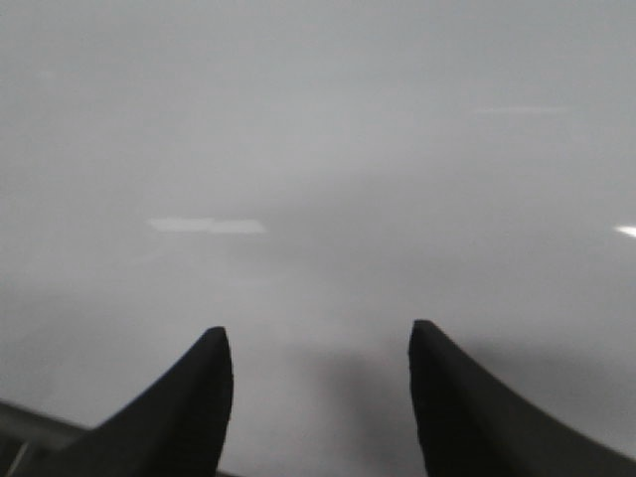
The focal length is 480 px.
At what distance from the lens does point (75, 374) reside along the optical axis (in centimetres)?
25.6

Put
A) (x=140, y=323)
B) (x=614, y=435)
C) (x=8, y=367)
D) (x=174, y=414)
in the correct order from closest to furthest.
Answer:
(x=174, y=414)
(x=614, y=435)
(x=140, y=323)
(x=8, y=367)

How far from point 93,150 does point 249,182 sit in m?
0.095

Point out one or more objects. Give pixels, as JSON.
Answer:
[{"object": "board", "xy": [318, 150]}]

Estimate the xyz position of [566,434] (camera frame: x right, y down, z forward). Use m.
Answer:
(0.035, 0.030, 0.071)

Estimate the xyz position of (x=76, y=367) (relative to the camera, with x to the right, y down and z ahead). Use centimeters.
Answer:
(-12.8, 7.2, 25.5)

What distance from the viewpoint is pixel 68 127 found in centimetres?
26.6

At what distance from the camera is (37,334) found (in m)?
0.263

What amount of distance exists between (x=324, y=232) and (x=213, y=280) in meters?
0.057

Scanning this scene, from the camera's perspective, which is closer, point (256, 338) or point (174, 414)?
point (174, 414)

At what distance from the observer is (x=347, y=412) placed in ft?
0.651

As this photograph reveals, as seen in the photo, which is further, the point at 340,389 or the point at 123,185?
the point at 123,185

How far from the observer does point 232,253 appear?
0.718ft

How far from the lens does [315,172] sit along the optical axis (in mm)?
211

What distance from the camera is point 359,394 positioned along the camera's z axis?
19.9 cm

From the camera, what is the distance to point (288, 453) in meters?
0.203

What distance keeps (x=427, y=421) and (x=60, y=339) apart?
0.222 m

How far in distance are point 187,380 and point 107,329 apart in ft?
0.569
